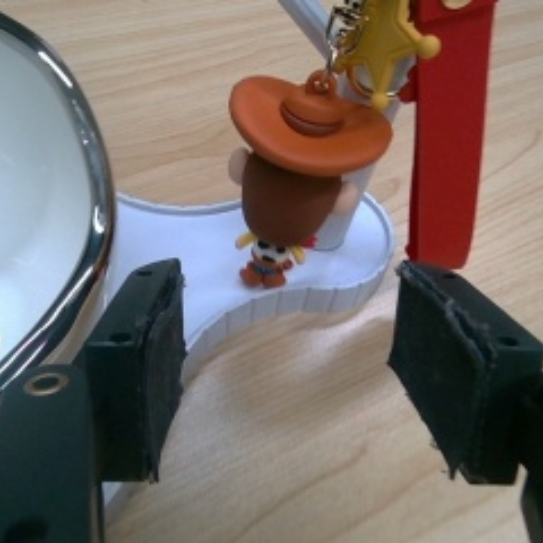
<question>After a 180-degree roll of the camera about its lens axis, is the red strap at (451, 84) pictured to the right or left of the orange hat at (320, 134)?</question>
<answer>Left</answer>
<question>A sideways reach starts at the orange hat at (320, 134) and ends at the red strap at (451, 84). Which image direction is that, right or left?</question>
<answer>Right</answer>
